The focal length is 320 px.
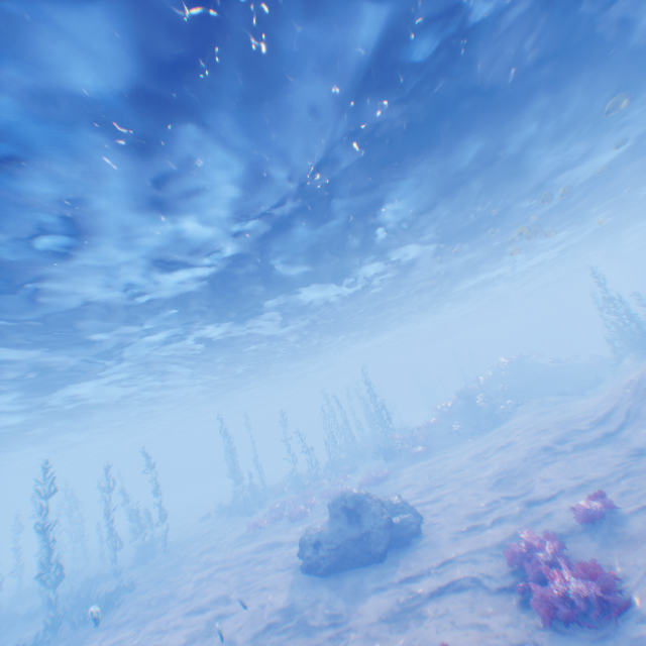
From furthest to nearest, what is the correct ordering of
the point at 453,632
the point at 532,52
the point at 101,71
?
the point at 532,52 → the point at 453,632 → the point at 101,71

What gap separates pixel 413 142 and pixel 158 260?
9.95 metres

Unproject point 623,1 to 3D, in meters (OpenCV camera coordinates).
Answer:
(7.81, -8.36, 8.40)

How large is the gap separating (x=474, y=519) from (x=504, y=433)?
8893 millimetres

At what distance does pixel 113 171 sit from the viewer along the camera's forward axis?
8.06 metres

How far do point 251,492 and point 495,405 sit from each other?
23.0 m

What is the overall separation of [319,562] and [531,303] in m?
75.3

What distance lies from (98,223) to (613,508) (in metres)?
16.7

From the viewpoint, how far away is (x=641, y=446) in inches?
457

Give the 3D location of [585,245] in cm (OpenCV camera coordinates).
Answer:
(2803, -823, 3444)

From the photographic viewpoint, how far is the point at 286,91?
763 centimetres

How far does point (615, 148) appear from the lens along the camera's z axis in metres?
14.3

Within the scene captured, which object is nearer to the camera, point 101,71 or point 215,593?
point 101,71

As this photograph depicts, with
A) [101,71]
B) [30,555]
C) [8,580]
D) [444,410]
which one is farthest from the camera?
[30,555]

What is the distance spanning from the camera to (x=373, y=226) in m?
15.1

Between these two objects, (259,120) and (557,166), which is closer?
(259,120)

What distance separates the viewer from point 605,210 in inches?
981

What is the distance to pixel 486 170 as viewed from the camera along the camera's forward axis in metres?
13.8

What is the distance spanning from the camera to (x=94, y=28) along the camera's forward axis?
5492 millimetres

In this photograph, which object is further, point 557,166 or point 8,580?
point 8,580

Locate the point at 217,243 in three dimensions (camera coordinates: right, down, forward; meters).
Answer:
(-4.03, -3.02, 12.33)

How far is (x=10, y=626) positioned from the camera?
19.4m

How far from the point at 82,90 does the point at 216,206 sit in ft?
14.5
